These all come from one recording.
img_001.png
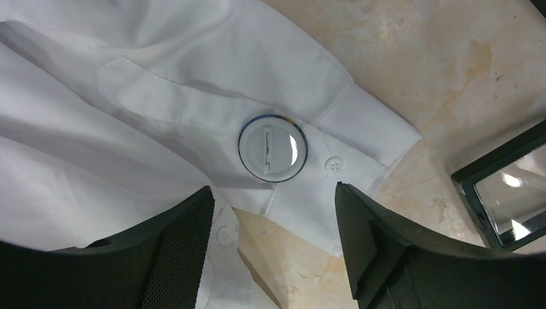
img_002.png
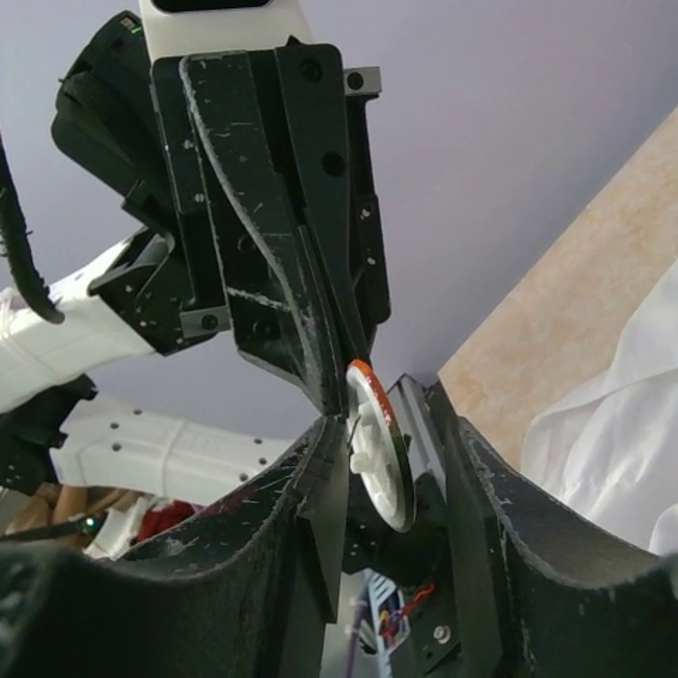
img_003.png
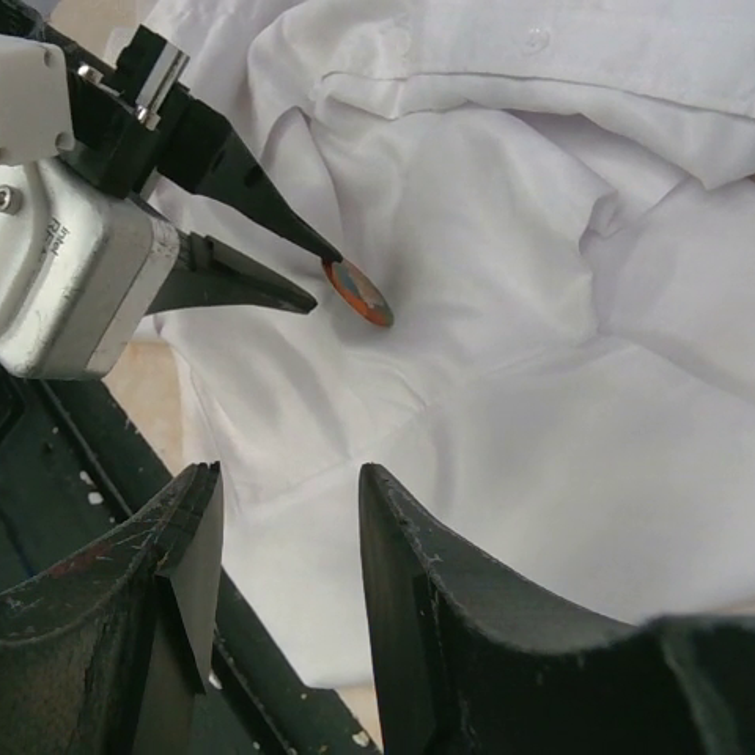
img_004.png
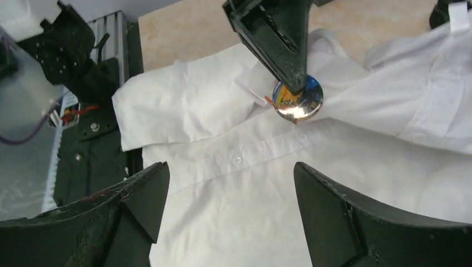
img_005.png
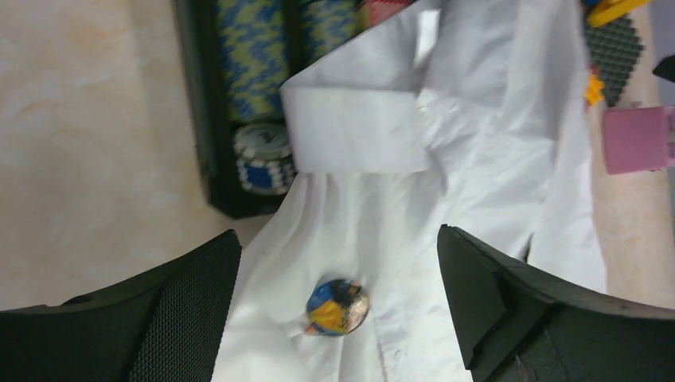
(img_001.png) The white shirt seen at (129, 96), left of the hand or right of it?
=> left
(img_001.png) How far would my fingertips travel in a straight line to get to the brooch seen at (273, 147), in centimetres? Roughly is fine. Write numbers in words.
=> three centimetres
